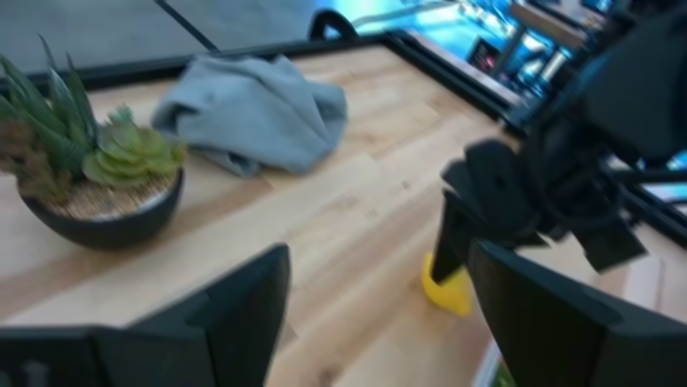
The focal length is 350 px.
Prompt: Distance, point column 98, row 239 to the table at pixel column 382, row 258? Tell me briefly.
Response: Approximately 24.2 cm.

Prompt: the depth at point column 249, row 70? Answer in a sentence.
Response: Point column 249, row 70 sits about 40.9 cm away.

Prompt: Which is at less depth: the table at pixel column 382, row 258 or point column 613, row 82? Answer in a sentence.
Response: Point column 613, row 82 is the nearer one.

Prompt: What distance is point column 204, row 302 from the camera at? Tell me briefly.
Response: Around 6.8 cm.

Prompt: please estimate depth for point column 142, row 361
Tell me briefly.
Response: Approximately 4.3 cm.

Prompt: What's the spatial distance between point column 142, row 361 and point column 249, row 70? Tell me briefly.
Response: Somewhere around 41.3 cm.

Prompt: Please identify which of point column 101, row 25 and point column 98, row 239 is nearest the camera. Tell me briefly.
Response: Going with point column 98, row 239.

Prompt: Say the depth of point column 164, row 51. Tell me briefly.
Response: Close to 203.0 cm.

